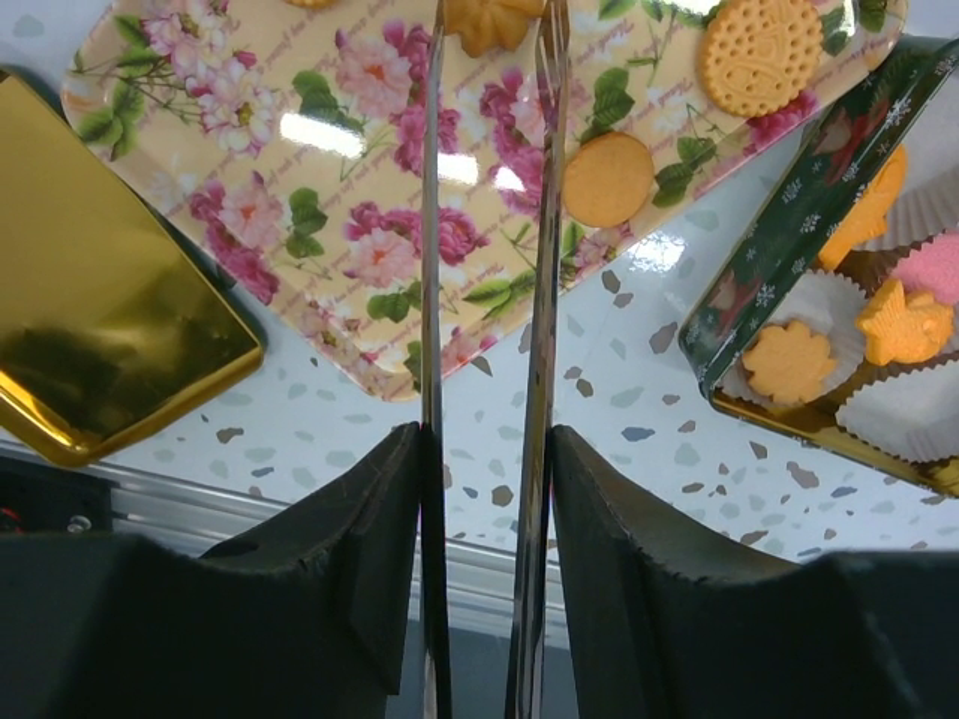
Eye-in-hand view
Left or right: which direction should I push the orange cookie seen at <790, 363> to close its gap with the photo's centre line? Left.
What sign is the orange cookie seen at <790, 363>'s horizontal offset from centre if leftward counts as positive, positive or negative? Negative.
